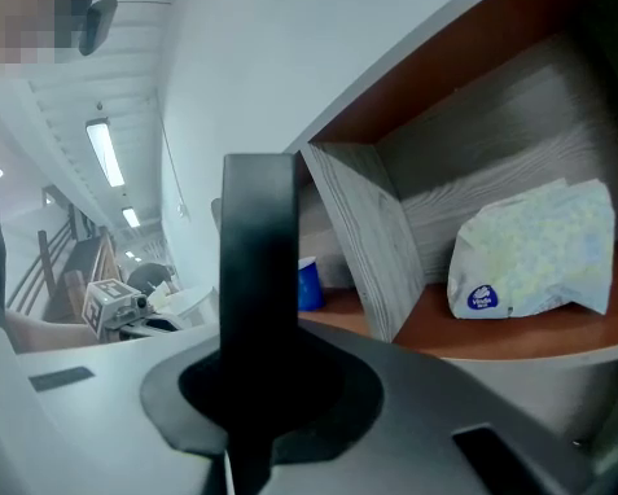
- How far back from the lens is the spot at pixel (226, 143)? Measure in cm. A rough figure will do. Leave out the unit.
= 54
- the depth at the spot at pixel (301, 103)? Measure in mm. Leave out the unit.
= 300
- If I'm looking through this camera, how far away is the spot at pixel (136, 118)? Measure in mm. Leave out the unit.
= 1345
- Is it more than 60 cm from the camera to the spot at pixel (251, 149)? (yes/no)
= no
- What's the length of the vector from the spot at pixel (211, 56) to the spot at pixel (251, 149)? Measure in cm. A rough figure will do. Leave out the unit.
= 43
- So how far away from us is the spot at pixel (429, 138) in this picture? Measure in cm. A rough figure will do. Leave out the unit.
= 20
